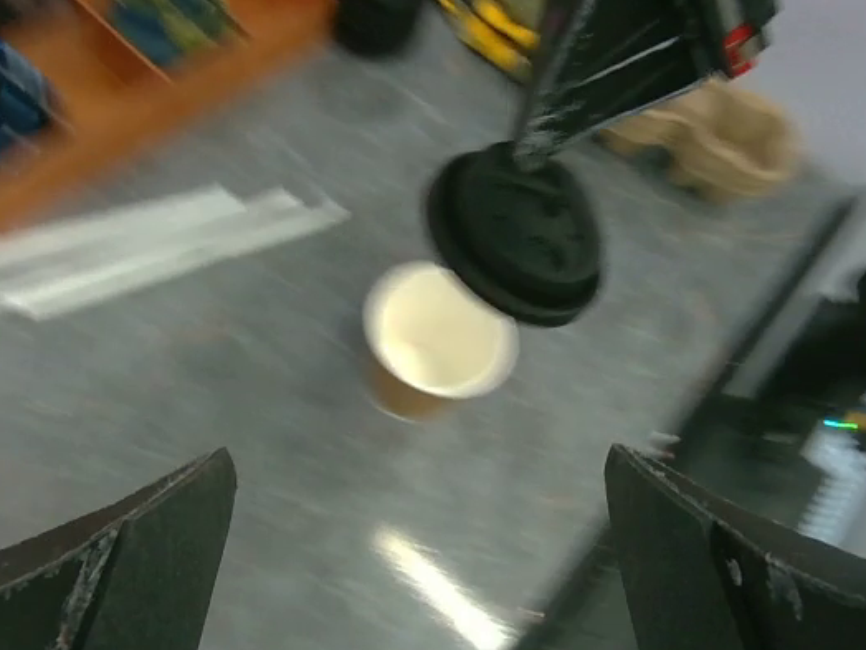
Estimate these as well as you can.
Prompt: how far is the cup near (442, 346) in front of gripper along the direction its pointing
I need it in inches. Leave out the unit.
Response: 8.5

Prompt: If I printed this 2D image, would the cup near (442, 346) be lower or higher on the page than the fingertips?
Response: higher

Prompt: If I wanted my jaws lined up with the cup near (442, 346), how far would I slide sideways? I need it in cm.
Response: right by 1.4

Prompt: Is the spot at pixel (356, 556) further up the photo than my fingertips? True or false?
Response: false

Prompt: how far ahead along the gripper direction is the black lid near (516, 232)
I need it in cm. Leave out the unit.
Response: 12.7

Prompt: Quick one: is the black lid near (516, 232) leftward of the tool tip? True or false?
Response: false

